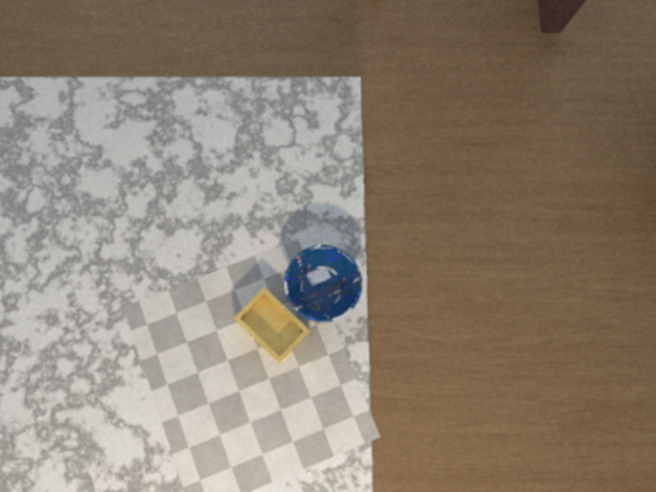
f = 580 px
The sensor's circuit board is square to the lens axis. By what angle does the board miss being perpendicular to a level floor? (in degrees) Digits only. 76
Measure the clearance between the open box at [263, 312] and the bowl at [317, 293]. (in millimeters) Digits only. 13
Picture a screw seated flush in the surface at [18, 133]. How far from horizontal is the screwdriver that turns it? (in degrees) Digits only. 90
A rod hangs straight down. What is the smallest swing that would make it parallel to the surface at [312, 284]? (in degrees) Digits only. 90
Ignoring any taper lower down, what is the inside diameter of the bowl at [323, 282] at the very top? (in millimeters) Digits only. 121
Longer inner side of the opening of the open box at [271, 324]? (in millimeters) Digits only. 91
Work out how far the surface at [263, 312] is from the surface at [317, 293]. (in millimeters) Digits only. 100
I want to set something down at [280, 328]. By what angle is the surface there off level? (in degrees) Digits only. 0
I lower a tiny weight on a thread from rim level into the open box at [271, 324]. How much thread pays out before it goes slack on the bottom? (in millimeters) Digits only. 33
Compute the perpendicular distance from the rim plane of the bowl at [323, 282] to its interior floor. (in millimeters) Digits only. 49
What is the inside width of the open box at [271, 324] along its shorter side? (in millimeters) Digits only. 57
